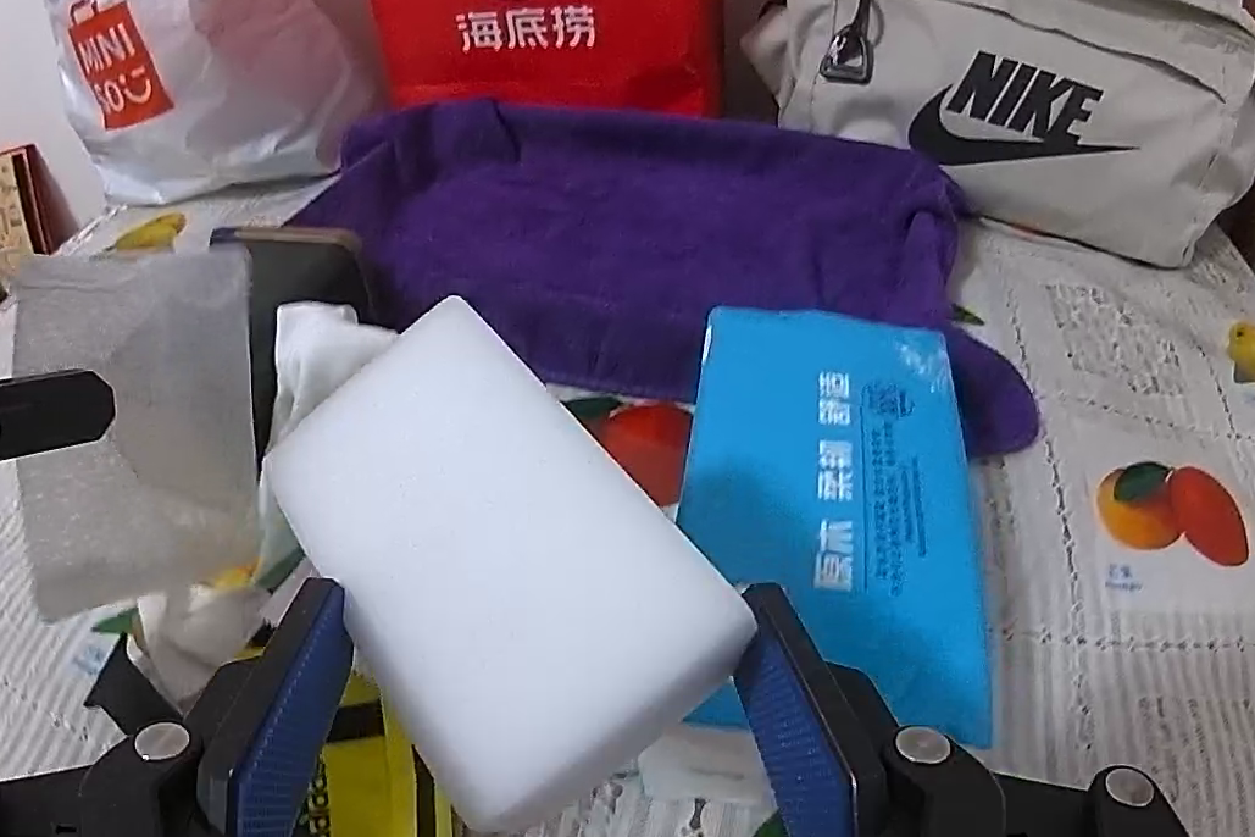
Scanning the image column by column from right to left, which do you reach first, the blue tissue pack or the white foam sponge?
1) the blue tissue pack
2) the white foam sponge
Answer: 1)
Which side of the frame, left or right, would you cut away to lose the blue tissue pack while keeping the white foam sponge?
1) left
2) right
Answer: 2)
If the camera focused exactly on the white foam sponge, would the blue tissue pack be blurred because it lies in front of the focus or behind the focus?
1) in front of the focus
2) behind the focus
Answer: 2)
If a depth image from this camera shows near things brighter, would the white foam sponge appear darker than the blue tissue pack?
1) no
2) yes
Answer: 1)
